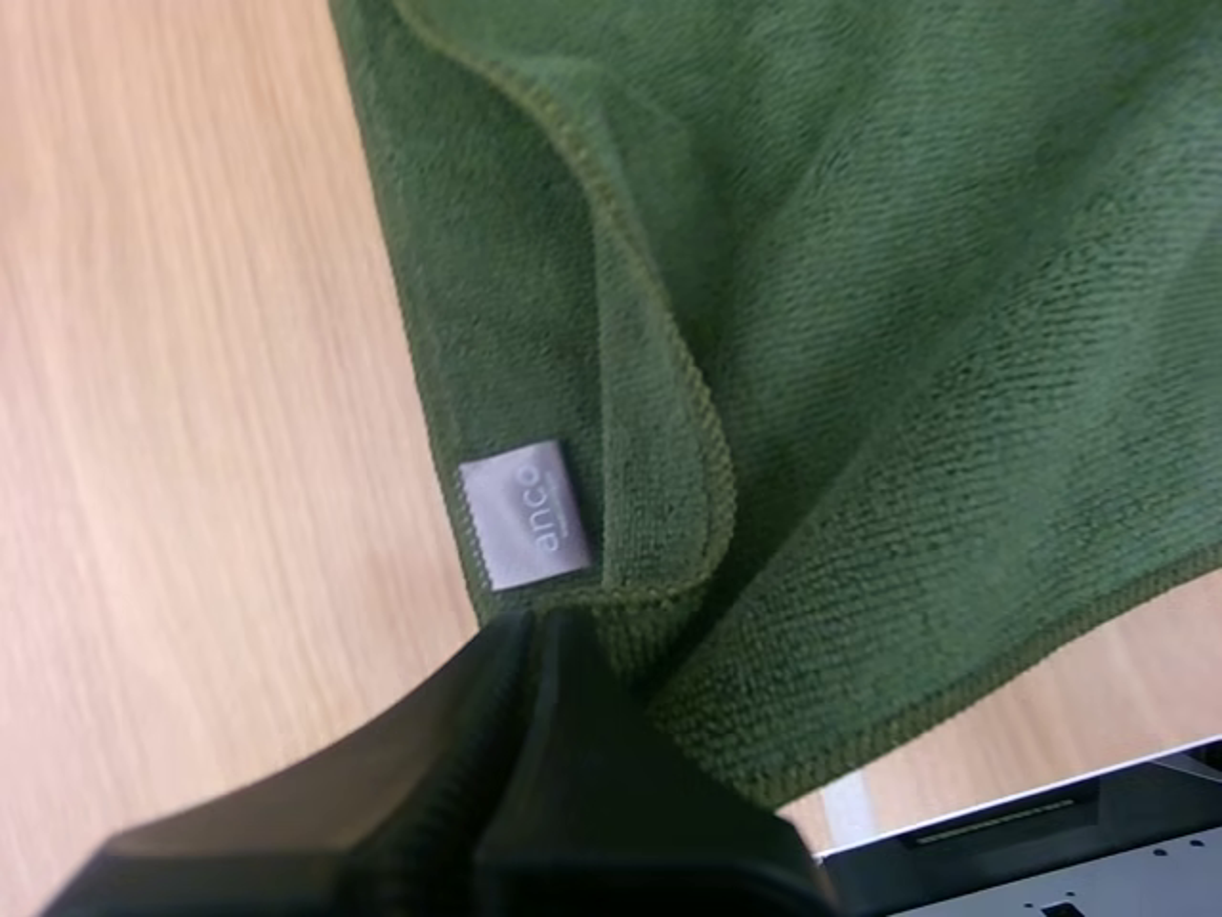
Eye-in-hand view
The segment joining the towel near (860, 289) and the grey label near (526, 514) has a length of 10 centimetres.
